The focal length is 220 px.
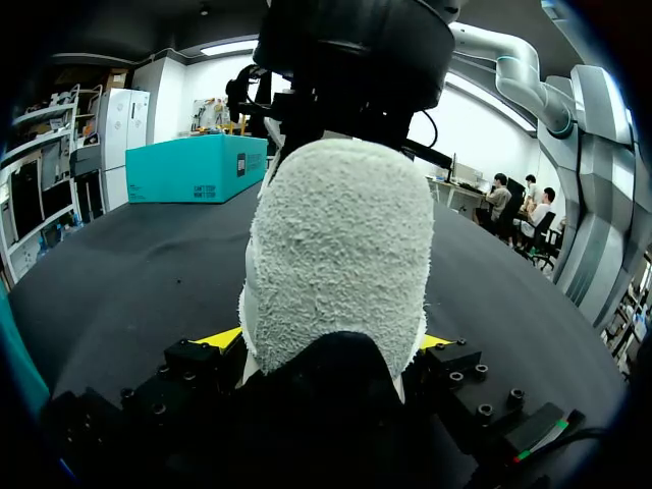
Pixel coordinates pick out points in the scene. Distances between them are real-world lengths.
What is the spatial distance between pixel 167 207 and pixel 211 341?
1.352ft

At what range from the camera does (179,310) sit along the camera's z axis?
137 mm

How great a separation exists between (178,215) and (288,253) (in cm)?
36.6

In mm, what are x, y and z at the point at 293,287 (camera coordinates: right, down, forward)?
(-9, 11, 62)

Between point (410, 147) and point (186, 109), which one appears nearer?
point (410, 147)

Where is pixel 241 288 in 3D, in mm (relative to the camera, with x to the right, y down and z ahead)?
(-71, 34, 175)

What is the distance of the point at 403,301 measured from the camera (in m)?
0.06

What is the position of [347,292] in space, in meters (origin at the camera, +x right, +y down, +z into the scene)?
(0.007, 0.013, 0.062)

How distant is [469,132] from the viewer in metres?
2.67

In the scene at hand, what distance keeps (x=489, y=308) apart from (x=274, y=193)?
240mm

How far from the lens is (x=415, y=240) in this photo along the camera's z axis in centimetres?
6.1

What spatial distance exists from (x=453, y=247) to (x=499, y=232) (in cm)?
309.5

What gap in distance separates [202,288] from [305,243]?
5.92 inches

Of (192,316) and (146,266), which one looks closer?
(192,316)

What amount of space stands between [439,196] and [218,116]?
356.0cm

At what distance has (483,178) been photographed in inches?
115.72

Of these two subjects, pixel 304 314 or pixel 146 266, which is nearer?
pixel 304 314

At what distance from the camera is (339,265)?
6.1cm

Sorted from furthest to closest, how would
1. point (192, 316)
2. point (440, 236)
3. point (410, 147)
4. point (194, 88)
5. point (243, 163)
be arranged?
point (194, 88) > point (243, 163) > point (440, 236) > point (192, 316) > point (410, 147)

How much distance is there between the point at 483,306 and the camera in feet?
0.59

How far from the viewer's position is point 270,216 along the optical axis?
0.201 ft

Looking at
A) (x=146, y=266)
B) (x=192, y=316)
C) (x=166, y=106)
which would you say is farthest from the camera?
(x=166, y=106)

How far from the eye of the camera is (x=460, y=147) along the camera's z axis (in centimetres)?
279.0
